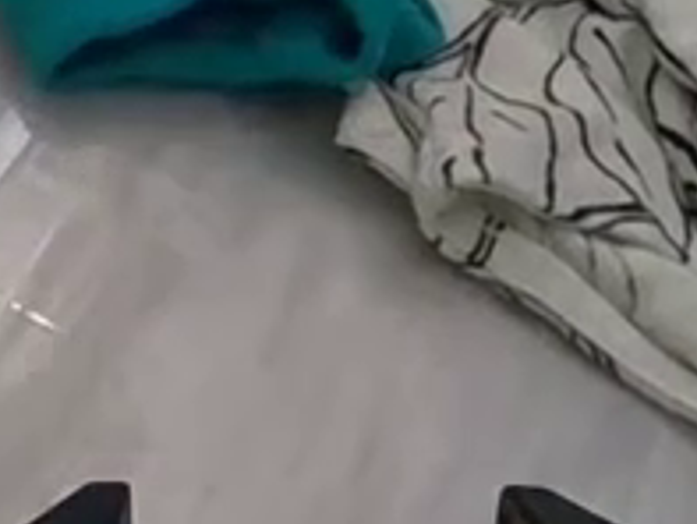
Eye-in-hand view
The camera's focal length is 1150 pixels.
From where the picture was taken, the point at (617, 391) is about 21.4 cm away.
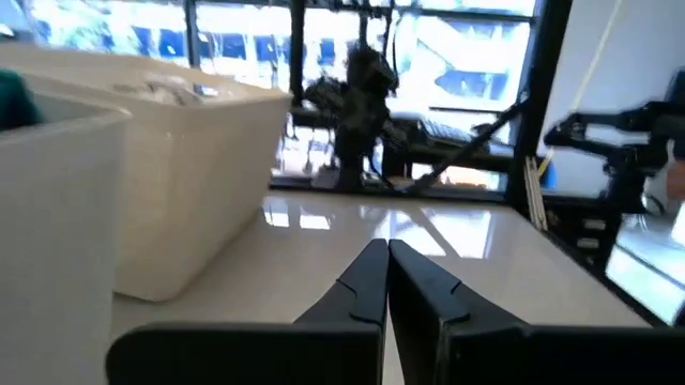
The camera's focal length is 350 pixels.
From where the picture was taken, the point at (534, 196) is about 70.7 cm away.
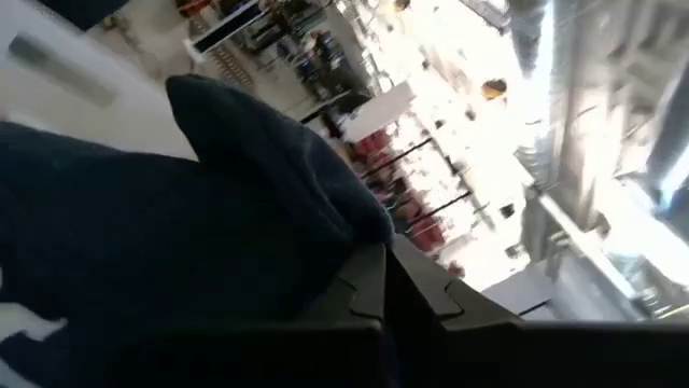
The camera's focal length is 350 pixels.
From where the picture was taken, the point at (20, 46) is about 28.6 cm away.
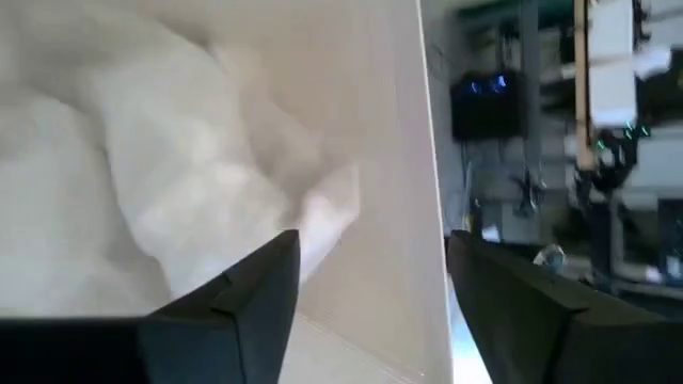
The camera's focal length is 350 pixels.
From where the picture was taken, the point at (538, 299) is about 6.5 cm away.
